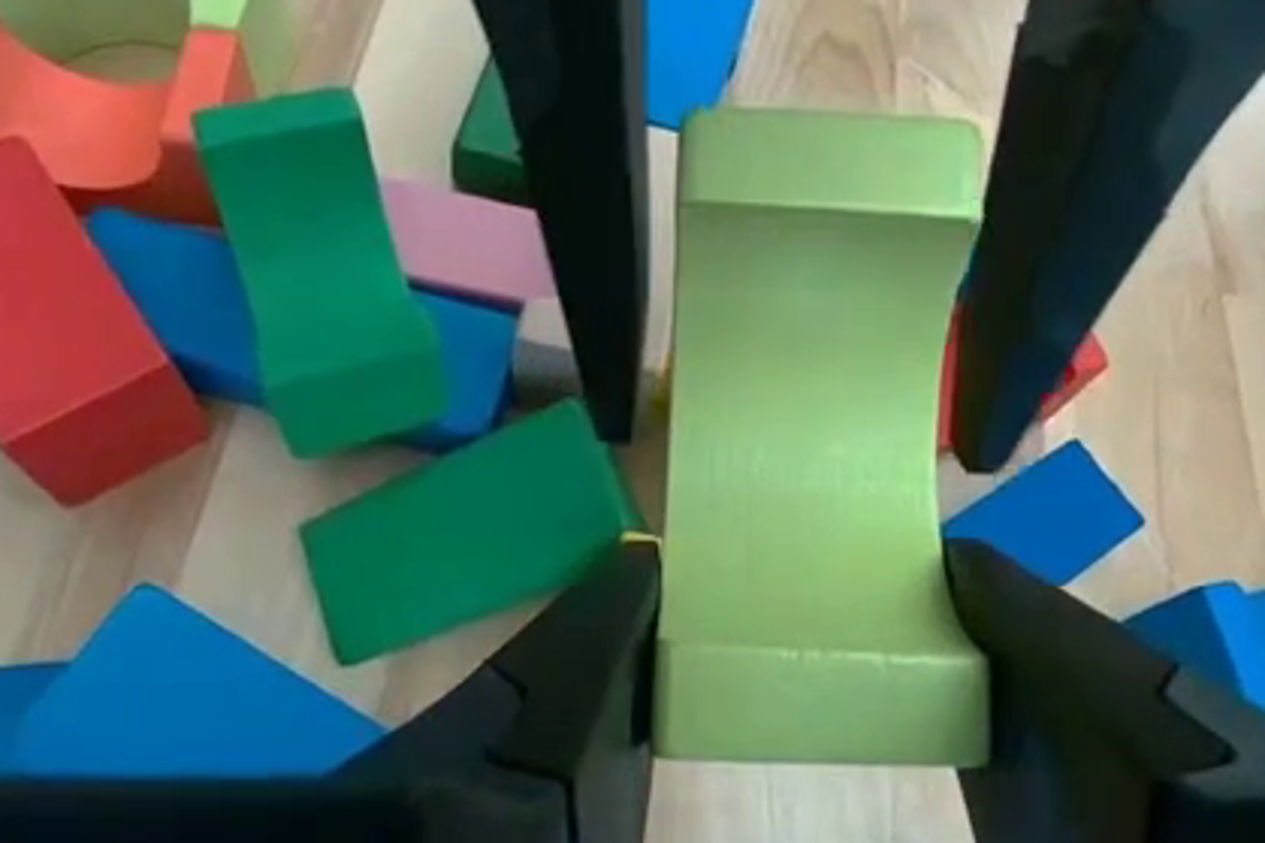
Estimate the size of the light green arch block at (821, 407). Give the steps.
True size ≈ 5.9 cm
Endpoints: (821, 116), (821, 759)
Apparent size = 759 − 116 = 643 px
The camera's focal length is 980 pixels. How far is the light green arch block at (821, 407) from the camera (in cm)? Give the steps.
Depth = focal length × true size / apparent size = 980 × 5.9 / 643 = 9.0 cm
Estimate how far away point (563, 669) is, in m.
0.074
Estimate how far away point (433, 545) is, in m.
0.183
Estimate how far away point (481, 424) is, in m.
0.193
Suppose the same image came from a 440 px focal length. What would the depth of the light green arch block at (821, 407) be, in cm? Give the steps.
Depth = focal length × true size / apparent size = 440 × 5.9 / 643 = 4.0 cm
